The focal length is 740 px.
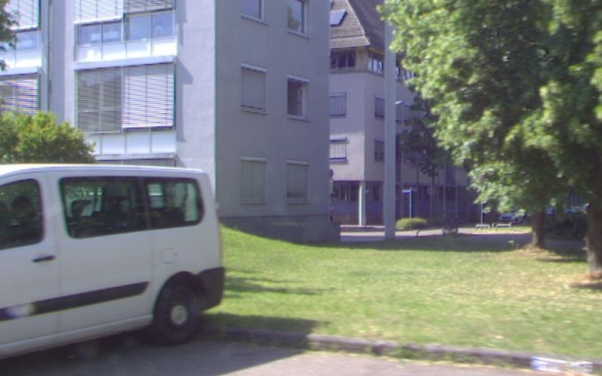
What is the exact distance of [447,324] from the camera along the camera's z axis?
8.49 m

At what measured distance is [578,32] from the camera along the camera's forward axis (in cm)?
1048

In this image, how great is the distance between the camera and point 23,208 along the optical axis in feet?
24.1

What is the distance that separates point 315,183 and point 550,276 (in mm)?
15552

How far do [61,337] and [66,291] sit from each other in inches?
16.4

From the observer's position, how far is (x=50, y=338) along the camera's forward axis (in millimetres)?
7186

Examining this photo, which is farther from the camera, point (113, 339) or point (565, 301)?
point (565, 301)

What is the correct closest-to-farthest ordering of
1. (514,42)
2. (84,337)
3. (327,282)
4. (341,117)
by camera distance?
(84,337), (514,42), (327,282), (341,117)

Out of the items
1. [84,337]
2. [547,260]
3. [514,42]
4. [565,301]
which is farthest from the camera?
[547,260]

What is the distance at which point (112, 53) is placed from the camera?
2698 centimetres

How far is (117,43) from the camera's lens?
2687cm

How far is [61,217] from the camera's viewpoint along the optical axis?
290 inches

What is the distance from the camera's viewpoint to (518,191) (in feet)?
39.7

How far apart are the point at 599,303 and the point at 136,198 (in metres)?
6.68

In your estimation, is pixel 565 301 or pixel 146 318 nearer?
pixel 146 318

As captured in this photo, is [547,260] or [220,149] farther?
[220,149]

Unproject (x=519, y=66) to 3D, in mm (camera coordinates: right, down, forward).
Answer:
(3649, -1962, 12085)

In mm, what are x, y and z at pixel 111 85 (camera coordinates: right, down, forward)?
(-6461, -3396, 26790)

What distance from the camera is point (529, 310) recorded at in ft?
31.5

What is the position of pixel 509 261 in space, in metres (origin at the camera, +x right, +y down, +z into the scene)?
(5.37, 1.82, 18.54)

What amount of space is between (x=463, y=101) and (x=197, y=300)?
6.27 metres

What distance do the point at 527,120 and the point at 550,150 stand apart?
792 mm

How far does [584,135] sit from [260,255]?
951 cm
